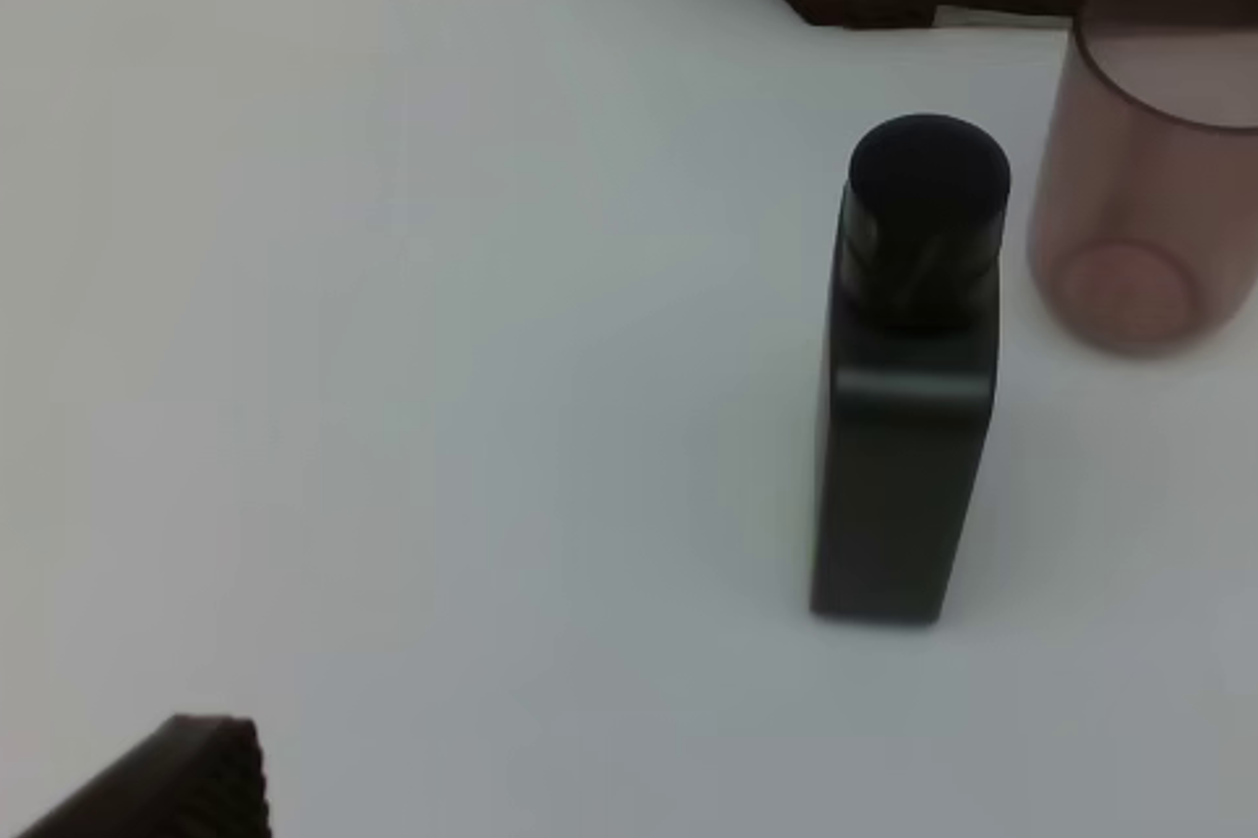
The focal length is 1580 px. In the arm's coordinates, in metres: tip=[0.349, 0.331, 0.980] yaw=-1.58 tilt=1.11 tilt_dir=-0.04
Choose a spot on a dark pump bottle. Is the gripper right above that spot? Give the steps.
Dark pump bottle: at (909, 385)
Where the gripper would land: below the picture
Gap right in the picture ≈ 0.041 m
Gap up in the picture ≈ 0.143 m
Picture right, in the arm's axes = (cos(yaw), sin(yaw)) = (cos(-1.58), sin(-1.58)) = (-0.009, -1.000)
Picture up, in the arm's axes = (-sin(yaw), cos(yaw)) = (1.000, -0.009)
Move = gap right × picture right + gap up × picture up = 0.041 × (-0.009, -1.000) + 0.143 × (1.000, -0.009) = (0.143, -0.042) m
New position = tip + move = (0.349, 0.331) + (0.143, -0.042) = (0.492, 0.289) m
Length of the move = √(0.143² + (-0.042)²) = 0.149 m
Lined up (within 0.02 m)? 0.149 ≥ 0.02, so no
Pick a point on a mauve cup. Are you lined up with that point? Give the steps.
Mauve cup: at (1181, 152)
Where the gripper would land: below the picture
Gap right in the picture ≈ 0.110 m
Gap up in the picture ≈ 0.217 m
Picture right, in the arm's axes = (cos(yaw), sin(yaw)) = (cos(-1.58), sin(-1.58)) = (-0.009, -1.000)
Picture up, in the arm's axes = (-sin(yaw), cos(yaw)) = (1.000, -0.009)
Move = gap right × picture right + gap up × picture up = 0.110 × (-0.009, -1.000) + 0.217 × (1.000, -0.009) = (0.216, -0.112) m
New position = tip + move = (0.349, 0.331) + (0.216, -0.112) = (0.565, 0.219) m
Length of the move = √(0.216² + (-0.112)²) = 0.243 m
Lined up (within 0.02 m)? 0.243 ≥ 0.02, so no
